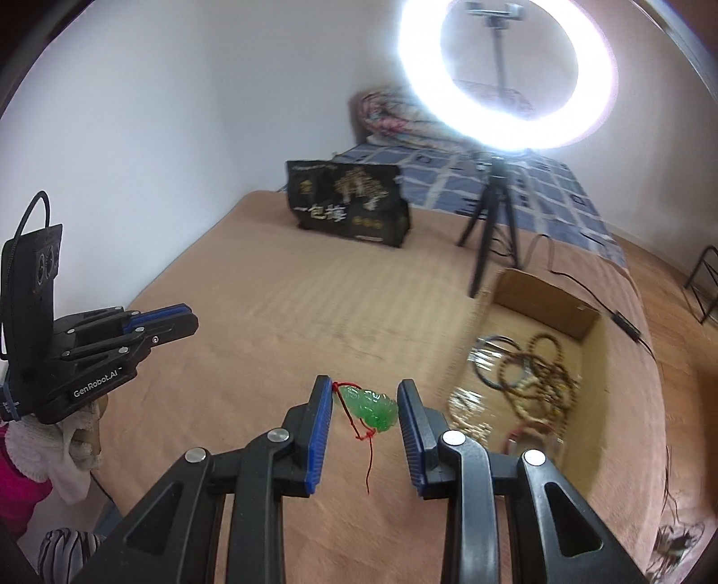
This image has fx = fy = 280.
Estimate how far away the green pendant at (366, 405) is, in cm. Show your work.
True size ≈ 1.4 cm
Endpoints: (360, 419), (373, 392)
Size in pixels = √((373 - 360)² + (419 - 392)²) = 30 px
Distance = focal length × true size / size in pixels = 280 × 1.4 / 30 = 13.1 cm
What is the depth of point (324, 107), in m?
0.800
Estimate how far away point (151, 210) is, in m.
0.434
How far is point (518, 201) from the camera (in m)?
0.641
